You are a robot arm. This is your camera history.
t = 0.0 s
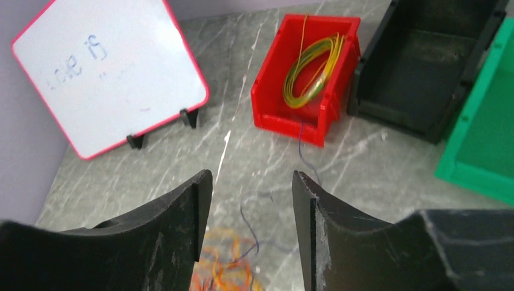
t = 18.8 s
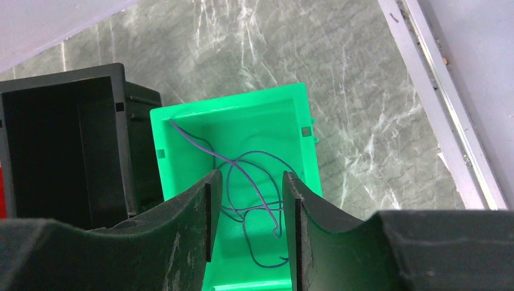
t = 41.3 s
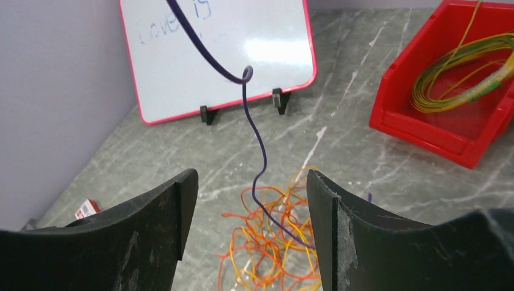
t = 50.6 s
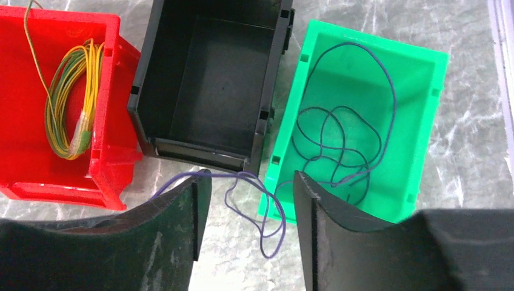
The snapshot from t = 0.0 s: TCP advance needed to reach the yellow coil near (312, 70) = 30.3 centimeters
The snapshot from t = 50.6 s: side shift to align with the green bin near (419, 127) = Right by 13.4 centimeters
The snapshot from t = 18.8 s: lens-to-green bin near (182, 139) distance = 22.6 centimeters
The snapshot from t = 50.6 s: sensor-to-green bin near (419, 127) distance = 21.3 centimeters
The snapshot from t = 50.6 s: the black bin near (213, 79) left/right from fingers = Left by 5.0 centimeters
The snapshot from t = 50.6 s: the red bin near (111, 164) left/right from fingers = Left by 12.8 centimeters
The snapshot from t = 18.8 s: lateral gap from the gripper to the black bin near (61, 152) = Left by 19.9 centimeters
